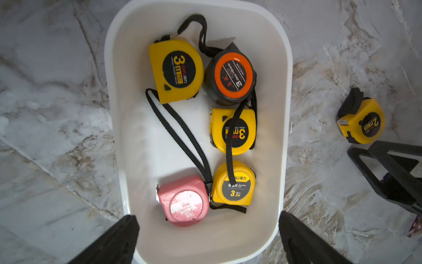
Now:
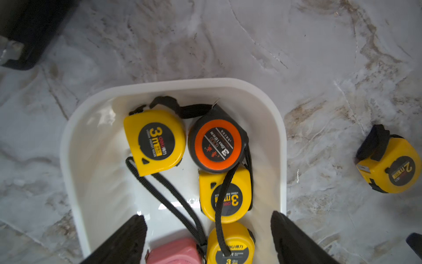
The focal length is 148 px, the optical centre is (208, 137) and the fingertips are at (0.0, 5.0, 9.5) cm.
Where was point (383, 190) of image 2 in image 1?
[356, 141]
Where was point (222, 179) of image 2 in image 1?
[232, 113]
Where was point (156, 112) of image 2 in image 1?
[181, 42]
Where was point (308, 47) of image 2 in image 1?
[305, 13]
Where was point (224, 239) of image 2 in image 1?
[232, 167]
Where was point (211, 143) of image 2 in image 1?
[228, 74]
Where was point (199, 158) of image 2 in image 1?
[218, 85]
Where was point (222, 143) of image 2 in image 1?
[237, 75]
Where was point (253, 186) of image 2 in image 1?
[257, 125]
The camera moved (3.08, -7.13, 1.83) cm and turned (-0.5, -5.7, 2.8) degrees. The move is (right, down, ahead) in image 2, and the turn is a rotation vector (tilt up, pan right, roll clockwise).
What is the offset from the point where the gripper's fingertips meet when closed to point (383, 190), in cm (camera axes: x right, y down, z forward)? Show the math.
Match in image 1: (356, 141)
Lens distortion: small
Corrected for the turn = (356, 141) rotated by (0.5, 5.7, -2.8) degrees = (389, 132)
Disparity in y = 132 - 190 = -58 px
Pixels from centre = 132 - 137 = -5 px
Depth = (focal length * move down - pixels from centre * move ahead) / disparity = (148 * (-7.13) - (-5) * 1.83) / (-58) = (-1055.24 - (-9.15)) / (-58) = -1046.09 / (-58) = 18.0 cm
Right of the camera ~ 21.3 cm
Down from the camera ~ 6.0 cm
Offset = (right, down, depth) - fingertips = (21.3, 6.0, 18.0) - (0.0, 5.0, 9.5) = (21.3, 1.0, 8.5) cm
If I closed now, would that point be between the fingertips? no
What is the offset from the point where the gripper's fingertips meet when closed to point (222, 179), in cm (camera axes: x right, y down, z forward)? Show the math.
Match in image 1: (232, 113)
Lens distortion: small
Corrected for the turn = (232, 113) rotated by (0.5, 5.7, -2.8) degrees = (246, 110)
Disparity in y = 110 - 179 = -69 px
Pixels from centre = 110 - 137 = -27 px
Depth = (focal length * move down - pixels from centre * move ahead) / disparity = (148 * (-7.13) - (-27) * 1.83) / (-69) = (-1055.24 - (-49.41)) / (-69) = -1005.83 / (-69) = 14.6 cm
Right of the camera ~ 1.4 cm
Down from the camera ~ 3.9 cm
Offset = (right, down, depth) - fingertips = (1.4, 3.9, 14.6) - (0.0, 5.0, 9.5) = (1.4, -1.1, 5.1) cm
If I closed now, would that point be between the fingertips? no
